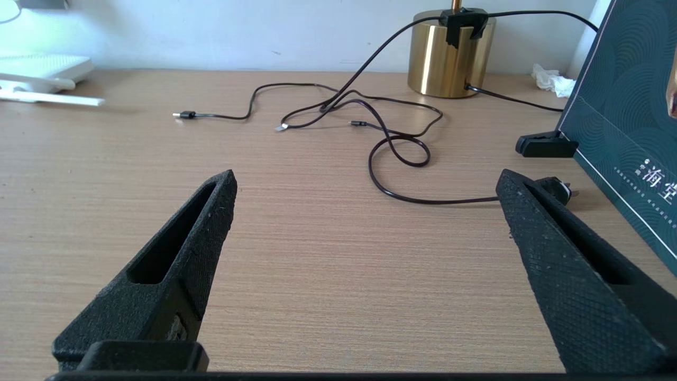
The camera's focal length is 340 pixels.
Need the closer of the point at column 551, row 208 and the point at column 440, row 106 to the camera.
The point at column 551, row 208.
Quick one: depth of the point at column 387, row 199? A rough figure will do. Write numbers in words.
Three hundred forty-three millimetres.
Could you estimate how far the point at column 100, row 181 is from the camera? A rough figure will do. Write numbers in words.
Three hundred sixty-eight millimetres.
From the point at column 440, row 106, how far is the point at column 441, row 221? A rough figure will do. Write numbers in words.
Two hundred forty-three millimetres.
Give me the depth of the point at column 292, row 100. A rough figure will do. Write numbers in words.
Five hundred twenty-one millimetres.
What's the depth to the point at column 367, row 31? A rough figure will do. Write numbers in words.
Five hundred seventy-nine millimetres.
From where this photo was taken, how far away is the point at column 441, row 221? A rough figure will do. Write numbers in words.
Three hundred twenty millimetres.
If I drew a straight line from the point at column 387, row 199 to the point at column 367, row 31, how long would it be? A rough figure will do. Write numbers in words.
Three hundred sixty-six millimetres.
